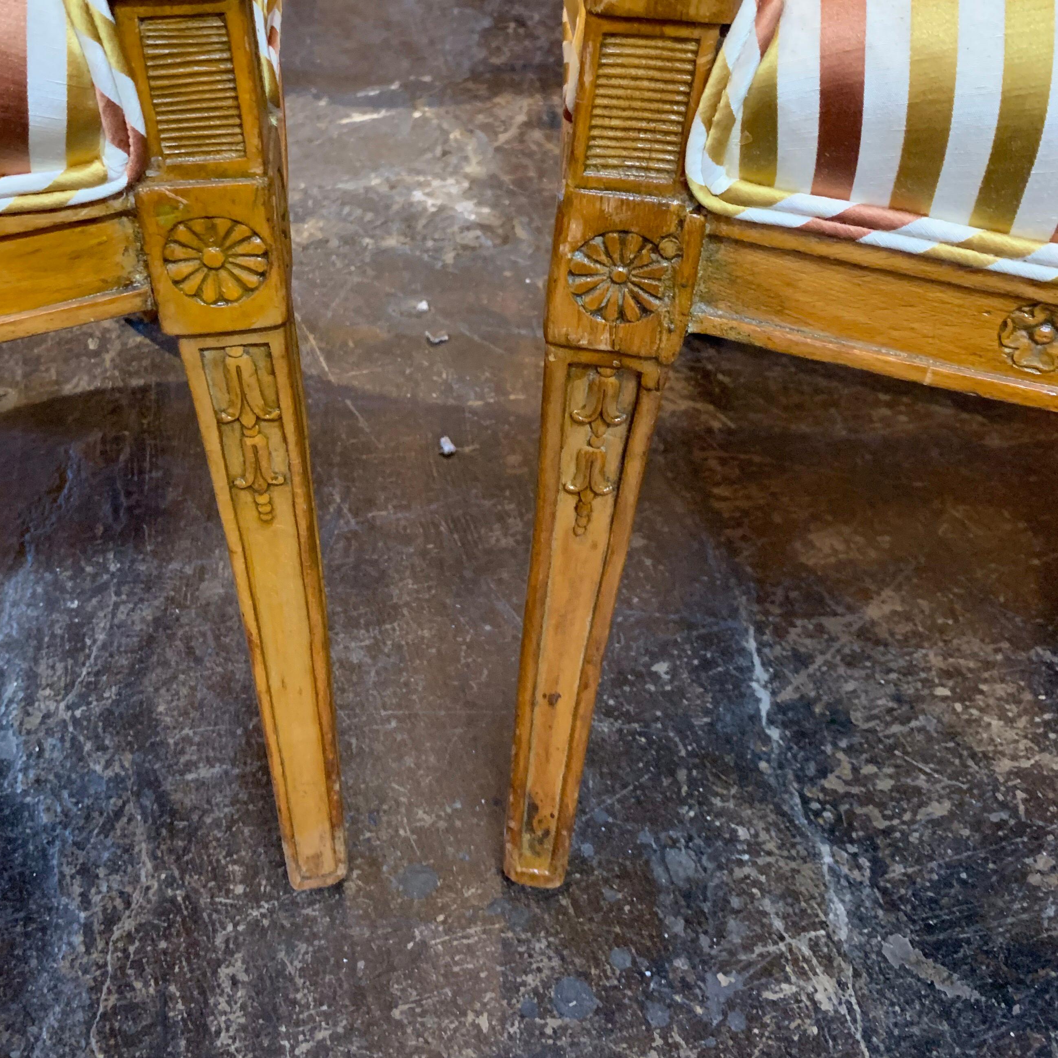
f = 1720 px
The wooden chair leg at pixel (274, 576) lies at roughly 884 mm from the camera.
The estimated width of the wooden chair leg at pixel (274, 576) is 41 mm.
